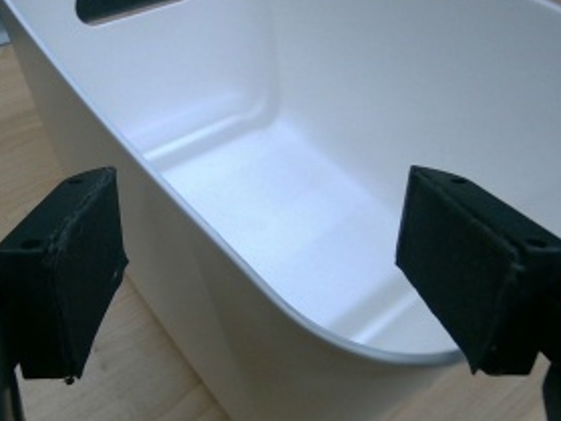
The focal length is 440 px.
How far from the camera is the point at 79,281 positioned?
0.077 metres

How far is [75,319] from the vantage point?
7.5 centimetres

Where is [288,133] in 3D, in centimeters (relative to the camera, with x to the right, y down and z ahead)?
(0.5, -5.6, 32.5)

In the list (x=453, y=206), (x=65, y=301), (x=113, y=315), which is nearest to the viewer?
(x=65, y=301)

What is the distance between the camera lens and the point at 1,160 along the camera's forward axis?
289mm

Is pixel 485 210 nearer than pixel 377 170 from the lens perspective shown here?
Yes

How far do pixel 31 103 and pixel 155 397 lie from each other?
25.4cm

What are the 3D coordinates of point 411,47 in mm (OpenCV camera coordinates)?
(75, -95, 262)

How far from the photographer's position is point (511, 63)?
0.771 feet

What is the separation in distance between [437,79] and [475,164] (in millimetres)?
53

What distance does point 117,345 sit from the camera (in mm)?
222

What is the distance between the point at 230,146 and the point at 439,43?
5.73 inches

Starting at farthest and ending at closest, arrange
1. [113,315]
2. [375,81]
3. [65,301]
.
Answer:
[375,81] > [113,315] > [65,301]

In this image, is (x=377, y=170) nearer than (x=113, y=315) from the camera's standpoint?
No

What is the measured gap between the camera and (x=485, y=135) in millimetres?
252

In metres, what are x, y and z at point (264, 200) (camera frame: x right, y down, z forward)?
(-0.011, -0.007, 0.287)

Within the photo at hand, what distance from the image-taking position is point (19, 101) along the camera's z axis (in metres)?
0.328

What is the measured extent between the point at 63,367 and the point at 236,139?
25.6cm

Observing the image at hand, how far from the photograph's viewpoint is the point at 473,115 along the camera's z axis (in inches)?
9.96

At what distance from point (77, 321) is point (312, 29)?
0.270 m

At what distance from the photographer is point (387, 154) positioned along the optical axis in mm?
292

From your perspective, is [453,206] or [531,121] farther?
[531,121]

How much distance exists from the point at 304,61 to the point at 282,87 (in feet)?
0.087
